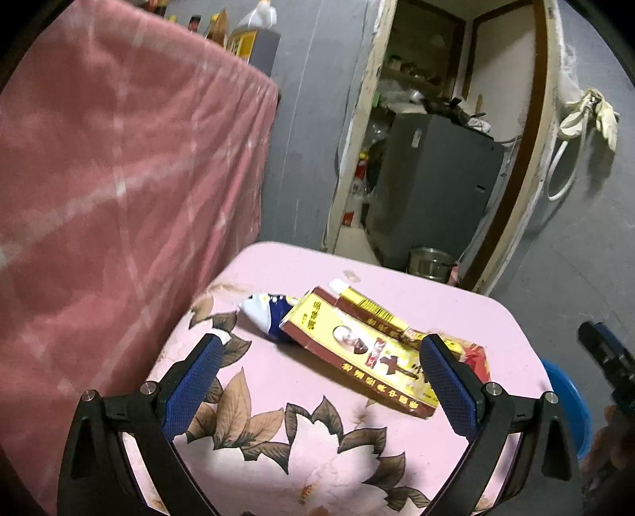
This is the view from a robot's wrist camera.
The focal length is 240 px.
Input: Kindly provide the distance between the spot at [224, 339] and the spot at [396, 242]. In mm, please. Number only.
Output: 1112
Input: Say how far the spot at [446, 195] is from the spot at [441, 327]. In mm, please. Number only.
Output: 1003
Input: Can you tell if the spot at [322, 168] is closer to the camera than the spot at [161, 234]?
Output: nope
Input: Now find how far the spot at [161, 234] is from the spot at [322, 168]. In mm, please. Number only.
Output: 556
